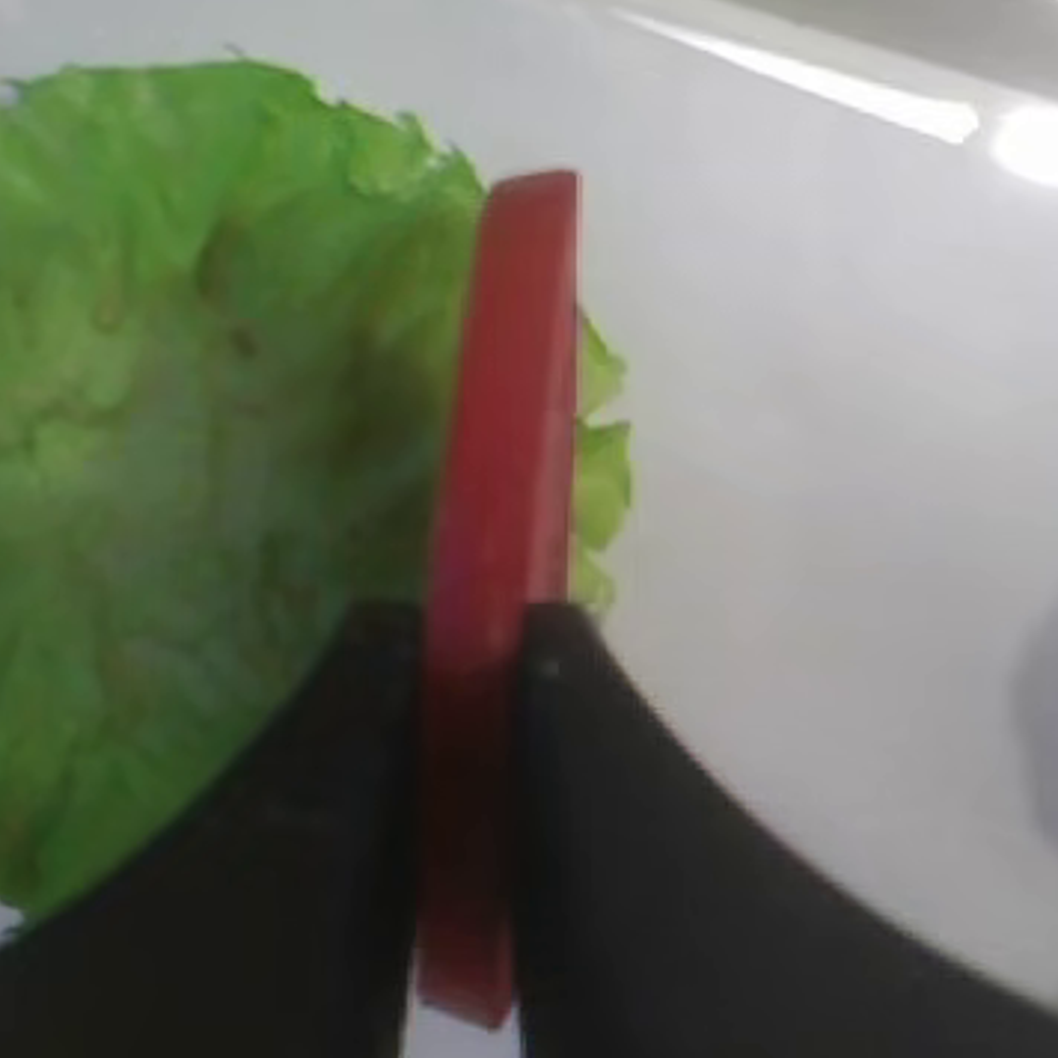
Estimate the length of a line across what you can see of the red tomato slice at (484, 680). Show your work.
Real size ≈ 7.0 cm
Opposite edges: (444, 1009), (548, 175)
Size in the image = √((548 - 444)² + (1009 - 175)²) = 840 px
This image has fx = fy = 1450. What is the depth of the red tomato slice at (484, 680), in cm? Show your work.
Depth = focal length · real size / size in the image = 1450 · 7.0 / 840 = 12.1 cm
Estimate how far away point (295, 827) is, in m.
0.081
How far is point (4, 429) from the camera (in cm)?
19.3
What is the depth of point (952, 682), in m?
0.222
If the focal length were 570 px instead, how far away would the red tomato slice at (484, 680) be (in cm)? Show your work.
Depth = focal length · real size / size in the image = 570 · 7.0 / 840 = 4.8 cm
